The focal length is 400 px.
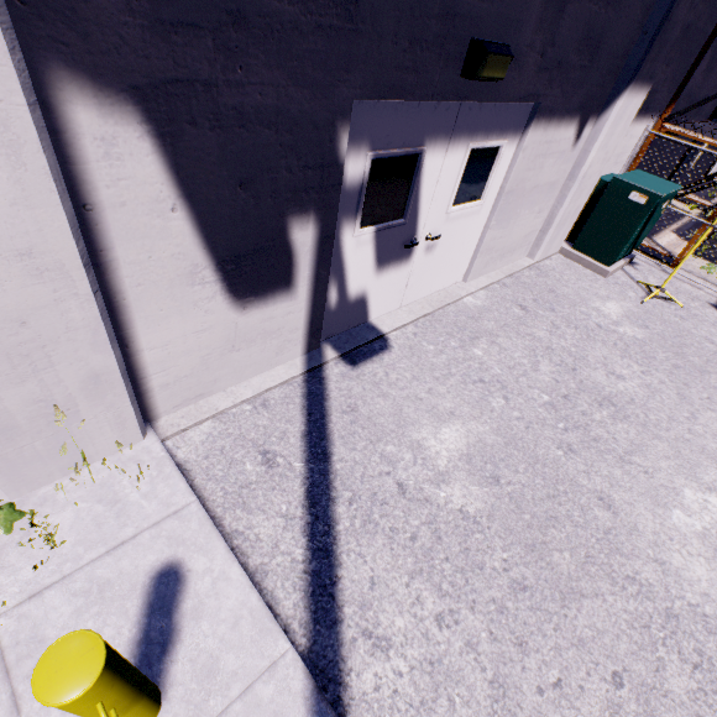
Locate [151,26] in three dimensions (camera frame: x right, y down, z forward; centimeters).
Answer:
(-102, -163, 200)

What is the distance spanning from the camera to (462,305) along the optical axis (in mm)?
6004

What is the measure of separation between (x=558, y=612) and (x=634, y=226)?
6.82 meters

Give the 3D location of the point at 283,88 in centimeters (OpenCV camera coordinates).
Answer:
(-48, -174, 261)

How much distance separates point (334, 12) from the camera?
2.54 meters

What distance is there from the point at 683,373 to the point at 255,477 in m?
6.11

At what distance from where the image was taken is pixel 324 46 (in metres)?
2.63

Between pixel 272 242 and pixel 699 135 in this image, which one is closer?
pixel 272 242

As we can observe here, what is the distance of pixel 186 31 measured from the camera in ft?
6.90

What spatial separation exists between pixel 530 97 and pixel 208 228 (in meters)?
4.01

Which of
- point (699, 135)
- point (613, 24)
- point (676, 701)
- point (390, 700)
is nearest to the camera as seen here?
point (390, 700)

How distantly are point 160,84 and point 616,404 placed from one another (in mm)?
5516

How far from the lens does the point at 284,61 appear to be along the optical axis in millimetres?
2515

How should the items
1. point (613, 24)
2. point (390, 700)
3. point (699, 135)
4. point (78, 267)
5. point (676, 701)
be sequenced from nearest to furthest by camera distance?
point (78, 267) → point (390, 700) → point (676, 701) → point (613, 24) → point (699, 135)

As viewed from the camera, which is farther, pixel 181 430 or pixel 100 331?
pixel 181 430

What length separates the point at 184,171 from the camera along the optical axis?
250cm

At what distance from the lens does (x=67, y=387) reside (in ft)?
8.50

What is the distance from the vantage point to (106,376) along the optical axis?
274cm

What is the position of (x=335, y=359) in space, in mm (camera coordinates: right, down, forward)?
(-269, 15, 4653)

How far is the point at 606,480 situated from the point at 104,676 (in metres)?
4.37

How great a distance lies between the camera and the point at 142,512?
114 inches

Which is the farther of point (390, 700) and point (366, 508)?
point (366, 508)

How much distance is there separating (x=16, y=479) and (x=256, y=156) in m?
2.77
